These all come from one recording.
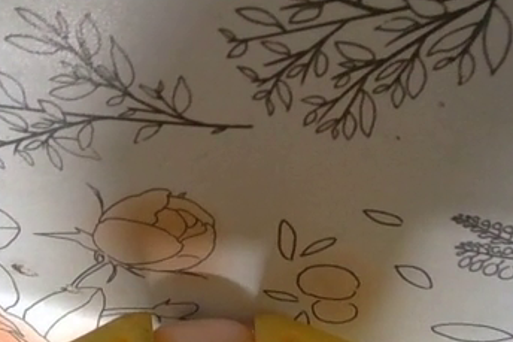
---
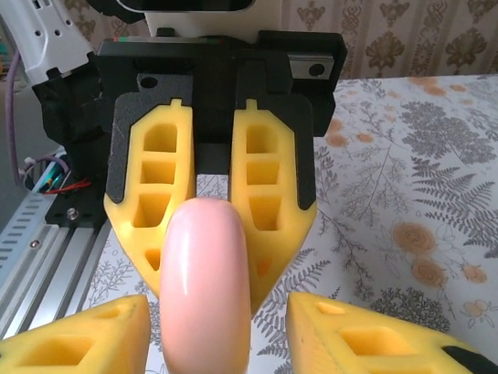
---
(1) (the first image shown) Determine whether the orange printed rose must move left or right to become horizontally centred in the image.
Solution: right
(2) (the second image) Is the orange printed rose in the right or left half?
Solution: right
